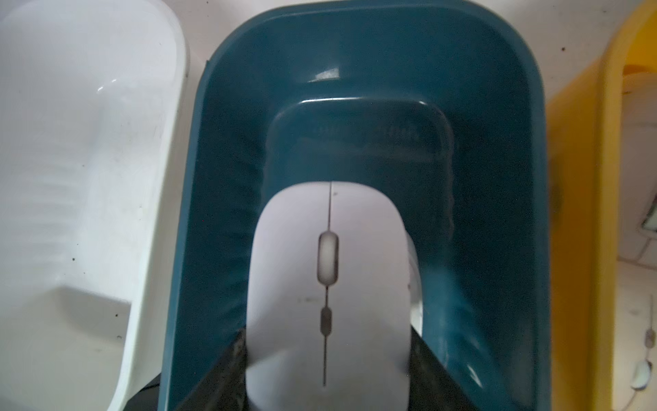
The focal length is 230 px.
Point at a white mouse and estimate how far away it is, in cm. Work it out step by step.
Location: (329, 303)
Edge pixels: (248, 296), (409, 296)
Apparent size = 409 - 248 = 161 px
Actual size ~ 5.3 cm
Distance from the camera = focal length * actual size / apparent size = 230 * 5.3 / 161 = 7.6 cm
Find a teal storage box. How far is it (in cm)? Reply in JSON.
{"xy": [388, 95], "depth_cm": 16.2}
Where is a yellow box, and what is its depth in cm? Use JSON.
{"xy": [585, 109], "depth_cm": 10.3}
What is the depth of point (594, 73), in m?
0.103
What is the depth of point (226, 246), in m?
0.144
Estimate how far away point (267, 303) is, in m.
0.075
